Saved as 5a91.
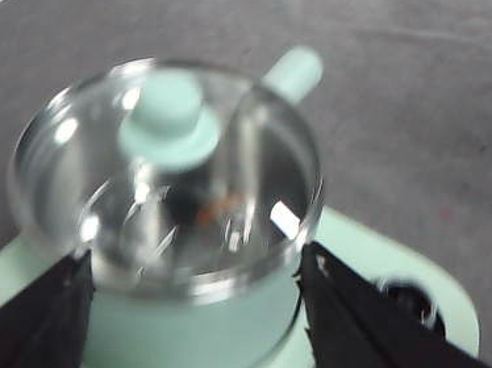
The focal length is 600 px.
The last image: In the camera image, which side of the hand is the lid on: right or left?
Left

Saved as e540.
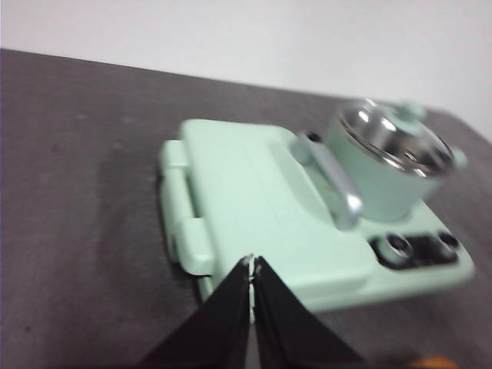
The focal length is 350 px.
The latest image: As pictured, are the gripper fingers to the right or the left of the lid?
Left

